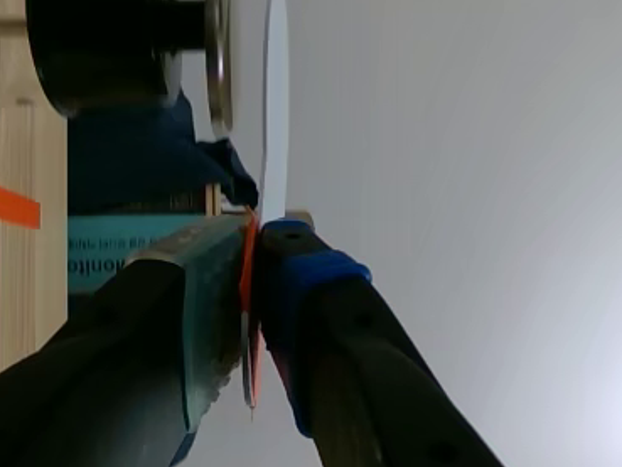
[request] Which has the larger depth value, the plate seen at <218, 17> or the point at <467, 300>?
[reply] The point at <467, 300>.
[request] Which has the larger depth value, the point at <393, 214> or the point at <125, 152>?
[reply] The point at <393, 214>.
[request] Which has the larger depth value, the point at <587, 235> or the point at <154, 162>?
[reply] The point at <587, 235>.
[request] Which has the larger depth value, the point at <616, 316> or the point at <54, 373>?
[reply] The point at <616, 316>.
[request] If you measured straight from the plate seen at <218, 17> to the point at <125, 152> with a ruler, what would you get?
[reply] 0.464 m.
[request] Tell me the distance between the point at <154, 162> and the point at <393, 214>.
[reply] 0.689 m.
